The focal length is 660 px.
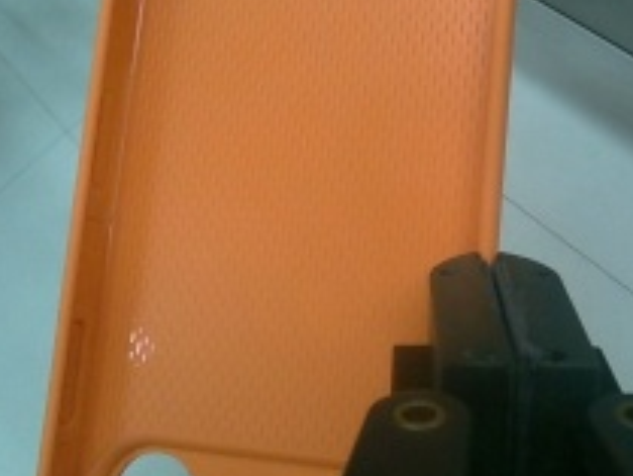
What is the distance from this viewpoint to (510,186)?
21.0 centimetres

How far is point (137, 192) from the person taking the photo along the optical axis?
0.404ft

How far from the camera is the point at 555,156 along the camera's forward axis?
0.684 feet

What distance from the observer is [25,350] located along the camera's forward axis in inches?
10.05

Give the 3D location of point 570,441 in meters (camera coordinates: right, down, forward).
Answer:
(0.029, 0.023, 0.071)

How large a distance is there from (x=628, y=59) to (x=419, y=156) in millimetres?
147

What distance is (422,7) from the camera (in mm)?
111

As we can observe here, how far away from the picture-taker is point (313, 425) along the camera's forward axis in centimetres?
10.5

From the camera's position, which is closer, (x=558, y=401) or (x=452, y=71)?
(x=558, y=401)

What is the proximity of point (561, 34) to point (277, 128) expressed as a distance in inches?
6.14

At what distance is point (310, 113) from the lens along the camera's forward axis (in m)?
0.115

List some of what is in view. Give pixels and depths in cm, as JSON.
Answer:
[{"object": "case", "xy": [289, 189], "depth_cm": 11.4}]

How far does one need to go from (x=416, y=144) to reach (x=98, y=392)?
68 mm

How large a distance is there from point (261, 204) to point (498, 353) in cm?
5.5

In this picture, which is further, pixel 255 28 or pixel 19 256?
pixel 19 256

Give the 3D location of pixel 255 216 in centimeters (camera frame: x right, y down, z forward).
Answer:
(-1.0, -0.3, 11.5)

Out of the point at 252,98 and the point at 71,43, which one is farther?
the point at 71,43

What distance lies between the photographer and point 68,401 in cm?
11.1
